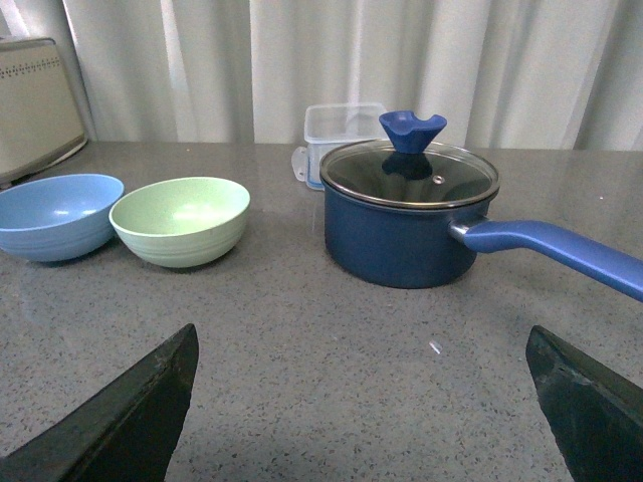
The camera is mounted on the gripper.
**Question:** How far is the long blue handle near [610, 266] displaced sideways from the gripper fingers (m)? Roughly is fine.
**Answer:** Right 0.16 m.

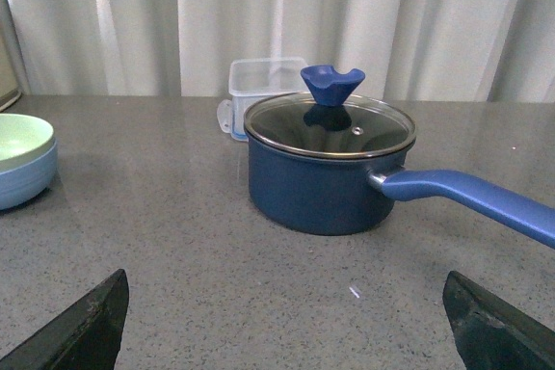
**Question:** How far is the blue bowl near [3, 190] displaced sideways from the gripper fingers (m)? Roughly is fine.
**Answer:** Left 0.24 m.

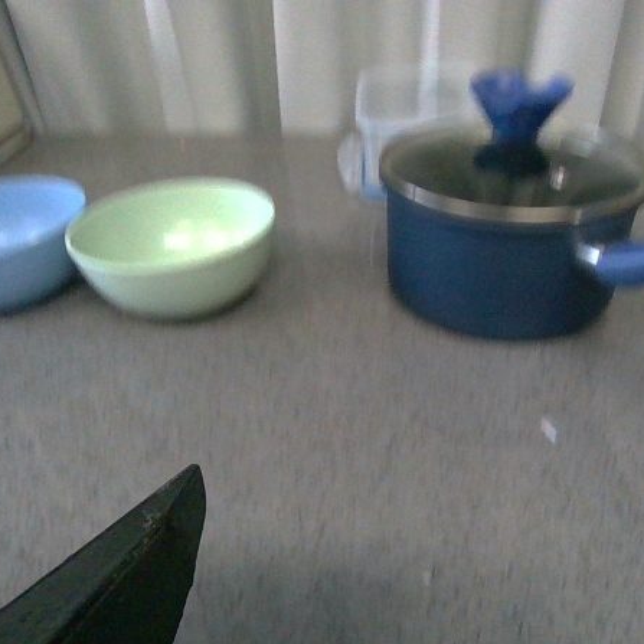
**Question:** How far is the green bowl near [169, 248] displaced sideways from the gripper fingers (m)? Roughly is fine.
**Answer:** Left 0.17 m.

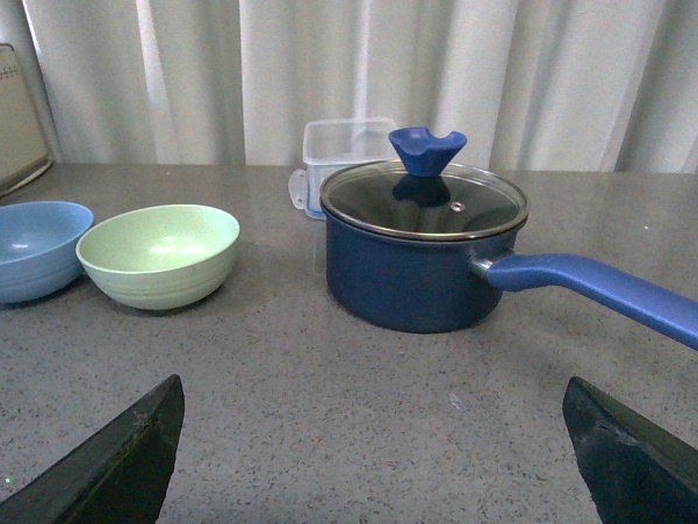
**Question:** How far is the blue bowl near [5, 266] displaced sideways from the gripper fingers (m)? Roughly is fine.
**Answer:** Left 0.26 m.

